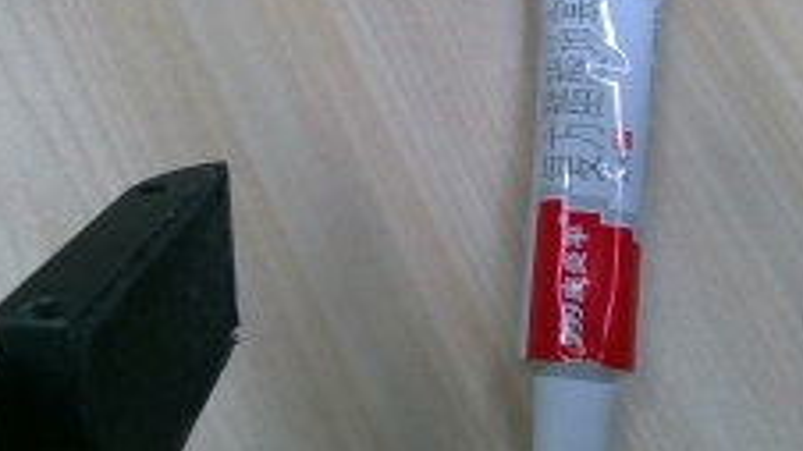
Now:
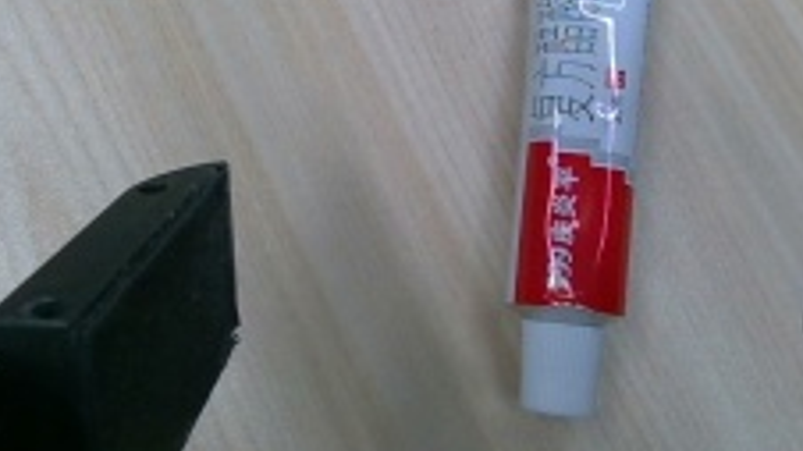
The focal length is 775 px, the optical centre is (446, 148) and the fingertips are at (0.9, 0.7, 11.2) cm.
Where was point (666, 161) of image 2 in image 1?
[670, 217]
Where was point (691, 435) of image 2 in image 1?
out of view
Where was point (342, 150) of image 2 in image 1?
[342, 173]
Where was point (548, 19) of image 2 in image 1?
[557, 82]
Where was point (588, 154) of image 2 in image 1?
[597, 213]
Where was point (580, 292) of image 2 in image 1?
[592, 349]
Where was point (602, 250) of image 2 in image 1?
[612, 307]
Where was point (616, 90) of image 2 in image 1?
[623, 151]
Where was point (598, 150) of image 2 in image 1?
[607, 209]
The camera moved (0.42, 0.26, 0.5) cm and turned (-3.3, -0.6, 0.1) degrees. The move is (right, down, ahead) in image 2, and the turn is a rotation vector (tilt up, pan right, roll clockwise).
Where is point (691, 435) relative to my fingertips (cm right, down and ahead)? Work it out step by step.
In image 1: out of view, so can't triangulate
Depth by eye ≈ 15.4 cm
Right of the camera = (x - centre x) · depth / focal length = (691 - 446) · 15.4 / 775 = 4.9 cm
Down from the camera = (y - centre y) · depth / focal length = (435 - 148) · 15.4 / 775 = 5.7 cm
From the fingertips = (right, down, depth) - fingertips = (4.9, 5.7, 15.4) - (0.9, 0.7, 11.2) = (4.0, 5.0, 4.2) cm
Between the fingers? no
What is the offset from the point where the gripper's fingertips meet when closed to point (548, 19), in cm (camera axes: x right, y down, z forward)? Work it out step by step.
In image 1: (557, 82)
Lens distortion: small
Without the rotation = (557, 82) rotated by (3.3, 0.6, -0.1) degrees = (566, 36)
Shift in x = 566 - 548 = 18 px
Pixels from centre = 566 - 446 = 120 px
Depth = (focal length · move right - pixels from centre · move ahead) / shift = (775 · 0.42 - 120 · 0.5) / 18 = (325.5 - 60) / 18 = 265.5 / 18 = 14.8 cm
Right of the camera = (x - centre x) · depth / focal length = (548 - 446) · 14.8 / 775 = 1.9 cm
Down from the camera = (y - centre y) · depth / focal length = (19 - 148) · 14.8 / 775 = -2.5 cm
From the fingertips = (right, down, depth) - fingertips = (1.9, -2.5, 14.8) - (0.9, 0.7, 11.2) = (1.0, -3.2, 3.6) cm
Between the fingers? no
